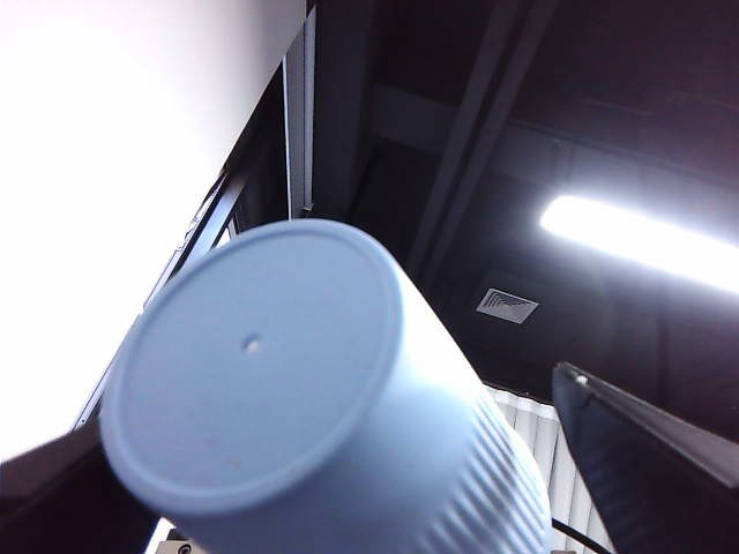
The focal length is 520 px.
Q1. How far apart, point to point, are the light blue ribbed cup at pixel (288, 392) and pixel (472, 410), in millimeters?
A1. 32mm

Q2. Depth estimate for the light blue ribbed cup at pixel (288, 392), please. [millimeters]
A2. 76mm

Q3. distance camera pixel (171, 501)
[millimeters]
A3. 72mm

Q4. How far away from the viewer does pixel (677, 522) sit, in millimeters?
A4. 79mm

